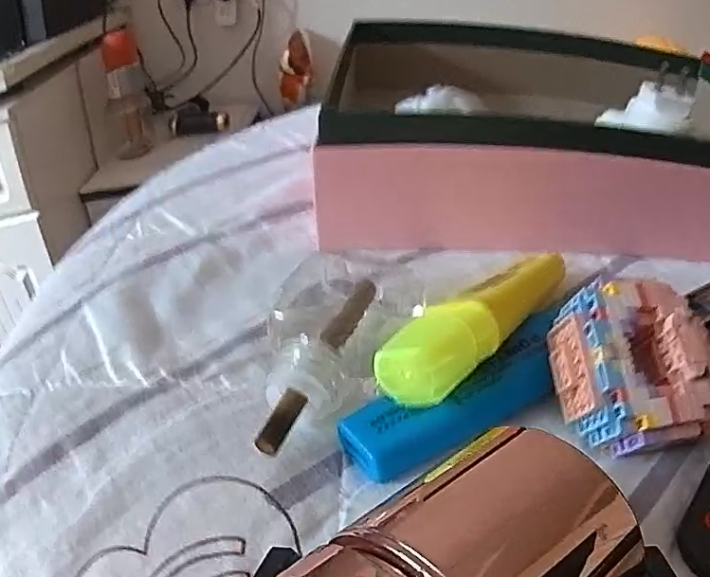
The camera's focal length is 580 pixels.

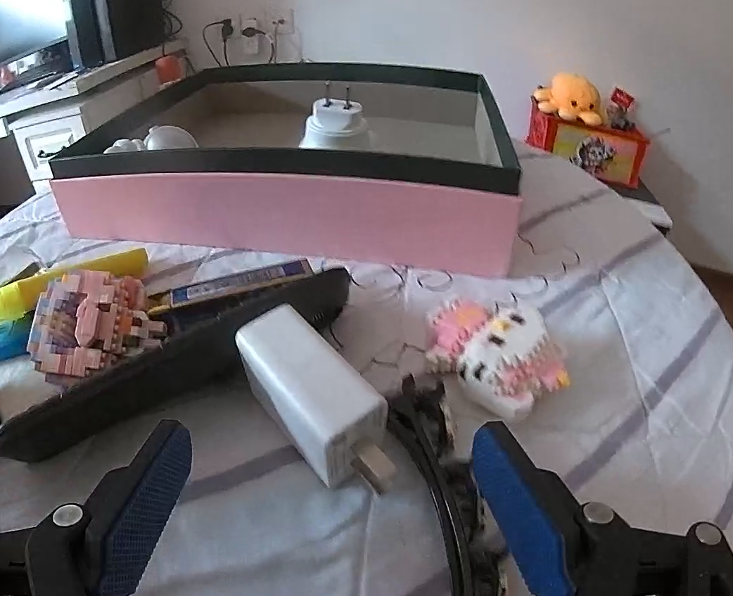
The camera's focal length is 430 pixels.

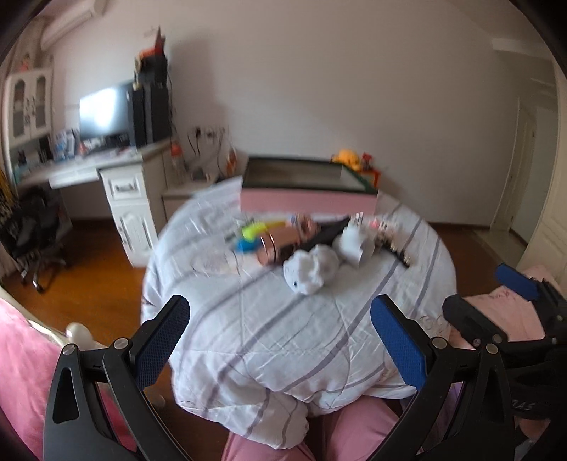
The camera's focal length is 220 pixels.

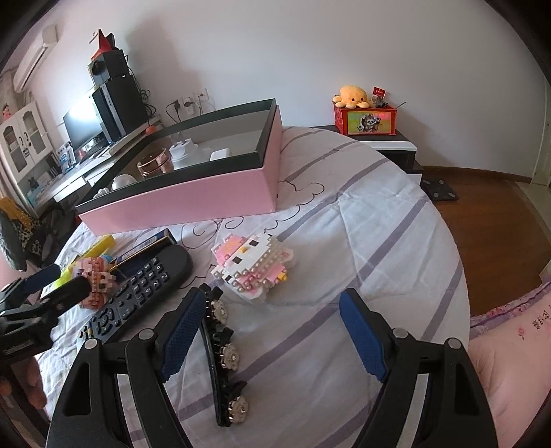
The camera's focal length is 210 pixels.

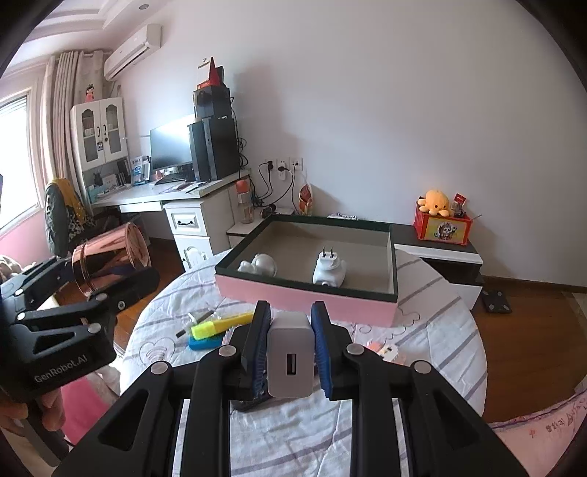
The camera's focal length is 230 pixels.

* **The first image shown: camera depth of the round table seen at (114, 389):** 17 centimeters.
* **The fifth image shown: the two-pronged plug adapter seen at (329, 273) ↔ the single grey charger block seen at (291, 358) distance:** 25 centimeters.
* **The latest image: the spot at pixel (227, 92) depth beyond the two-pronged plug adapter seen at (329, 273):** 76 centimeters.
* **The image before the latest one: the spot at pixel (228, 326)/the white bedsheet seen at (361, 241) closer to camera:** The spot at pixel (228, 326).
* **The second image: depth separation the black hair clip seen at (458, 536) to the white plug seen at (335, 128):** 13 centimeters.
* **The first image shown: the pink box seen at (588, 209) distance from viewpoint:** 22 centimeters.
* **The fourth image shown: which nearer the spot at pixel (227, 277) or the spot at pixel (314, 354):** The spot at pixel (314, 354).
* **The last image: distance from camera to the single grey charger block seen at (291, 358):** 10 centimeters.
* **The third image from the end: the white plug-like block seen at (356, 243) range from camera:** 29 centimeters.
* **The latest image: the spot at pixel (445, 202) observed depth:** 96 centimeters.
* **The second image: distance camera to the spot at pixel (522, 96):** 114 centimeters.
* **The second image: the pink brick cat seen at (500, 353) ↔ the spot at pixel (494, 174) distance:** 8 centimeters.
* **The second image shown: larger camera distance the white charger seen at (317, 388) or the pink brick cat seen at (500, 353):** The pink brick cat.
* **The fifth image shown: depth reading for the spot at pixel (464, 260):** 89 centimeters.
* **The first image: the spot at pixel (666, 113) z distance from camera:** 26 centimeters.
